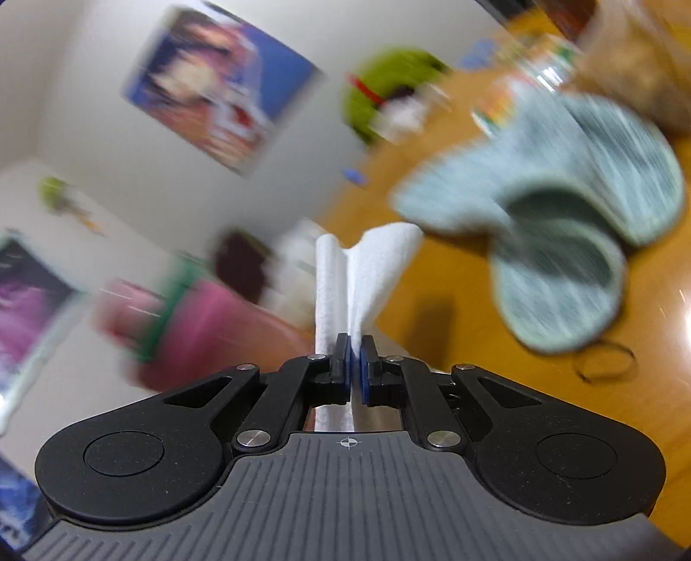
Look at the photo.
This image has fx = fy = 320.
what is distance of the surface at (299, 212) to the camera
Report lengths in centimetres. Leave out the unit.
181.0
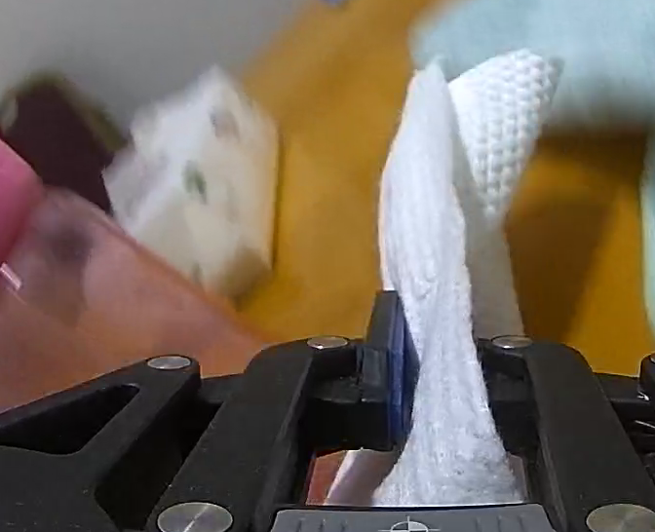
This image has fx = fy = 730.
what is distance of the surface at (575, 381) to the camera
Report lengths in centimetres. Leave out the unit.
8.7
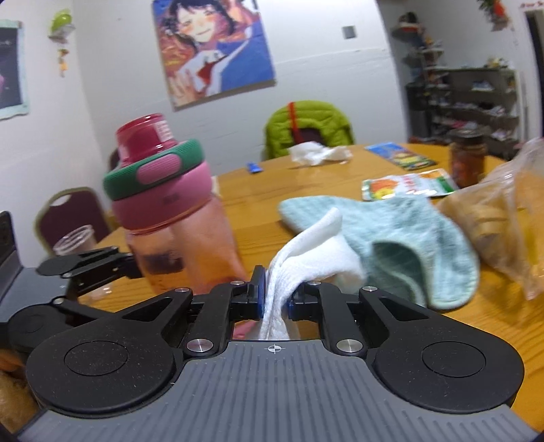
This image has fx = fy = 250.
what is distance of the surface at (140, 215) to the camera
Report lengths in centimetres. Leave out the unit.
14.2
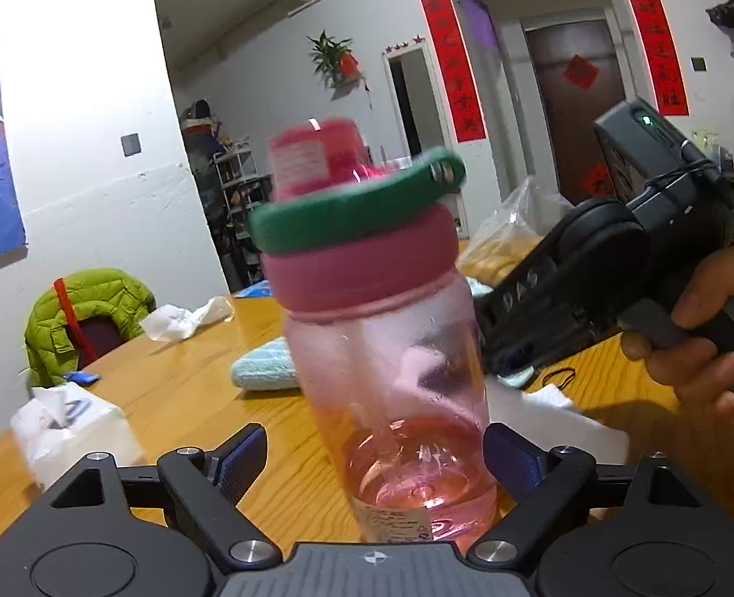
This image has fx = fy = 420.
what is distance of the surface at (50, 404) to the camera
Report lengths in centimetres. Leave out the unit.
27.2
